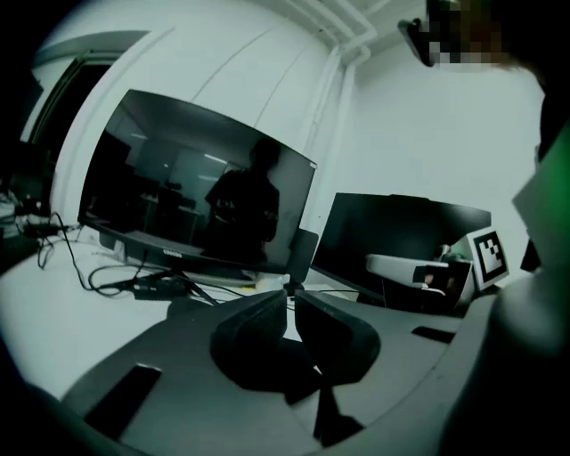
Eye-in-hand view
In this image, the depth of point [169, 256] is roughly 24.9 centimetres.
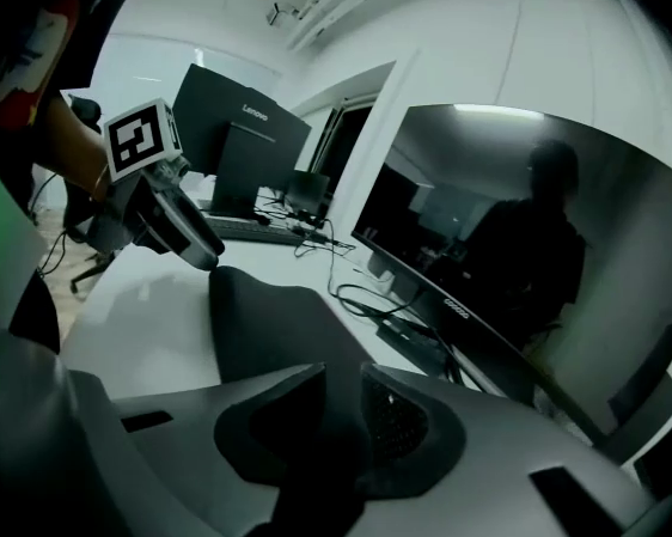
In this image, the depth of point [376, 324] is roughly 32.7 centimetres.
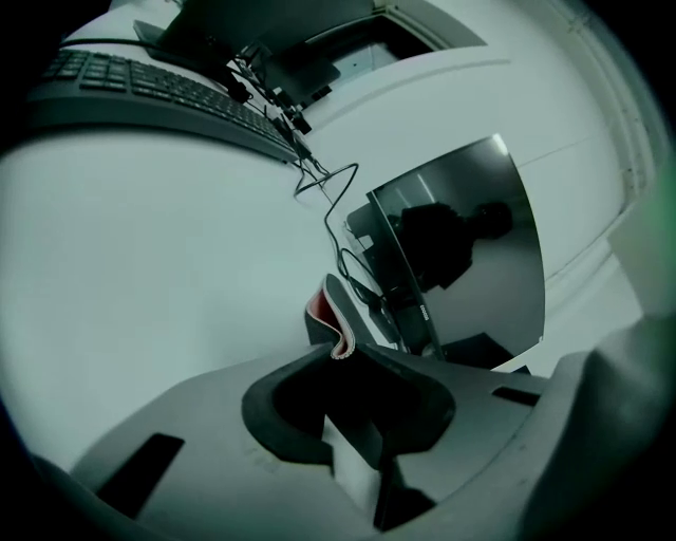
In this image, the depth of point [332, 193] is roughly 49.8 centimetres.
